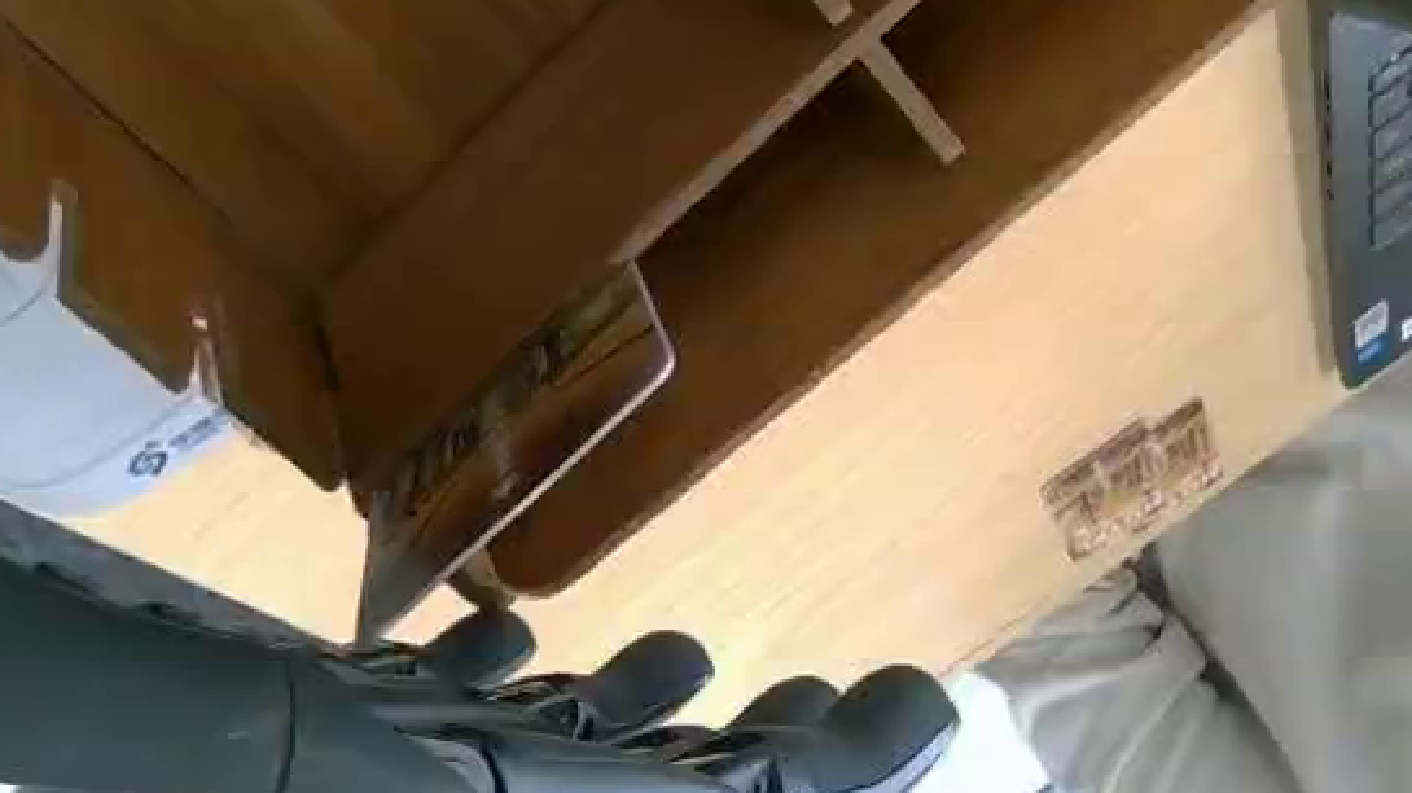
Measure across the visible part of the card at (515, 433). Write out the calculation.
Physical span ≈ 5.6 cm
Opposite edges: (365, 572), (653, 307)
Span in the image = sqrt((653 - 365)^2 + (572 - 307)^2) = 391 px
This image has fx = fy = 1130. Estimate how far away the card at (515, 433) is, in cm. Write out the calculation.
Depth = focal length * physical span / span in the image = 1130 * 5.6 / 391 = 16.2 cm
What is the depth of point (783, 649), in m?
0.514
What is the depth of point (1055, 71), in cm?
16.4
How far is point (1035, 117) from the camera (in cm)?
16.2
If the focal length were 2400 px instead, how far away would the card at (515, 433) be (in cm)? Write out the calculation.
Depth = focal length * physical span / span in the image = 2400 * 5.6 / 391 = 34.4 cm
